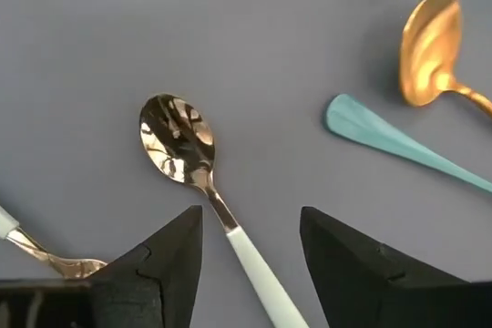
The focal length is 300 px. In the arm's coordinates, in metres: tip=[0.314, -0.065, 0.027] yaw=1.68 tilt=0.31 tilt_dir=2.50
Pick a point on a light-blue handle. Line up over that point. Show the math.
Light-blue handle: pixel (387, 137)
Where the gripper would land: (233, 199)
Gap right in the picture ≈ 0.079 m
Gap up in the picture ≈ 0.029 m
Picture right, in the arm's axes = (cos(yaw), sin(yaw)) = (cos(1.68), sin(1.68)) = (-0.109, 0.994)
Picture up, in the arm's axes = (-sin(yaw), cos(yaw)) = (-0.994, -0.109)
Move = gap right × picture right + gap up × picture up = 0.079 × (-0.109, 0.994) + 0.029 × (-0.994, -0.109) = (-0.037, 0.075) m
New position = tip + move = (0.314, -0.065) + (-0.037, 0.075) = (0.277, 0.010) m
Length of the move = √((-0.037)² + 0.075²) = 0.084 m
Already lined up (within 0.02 m)? 0.084 ≥ 0.02, so no
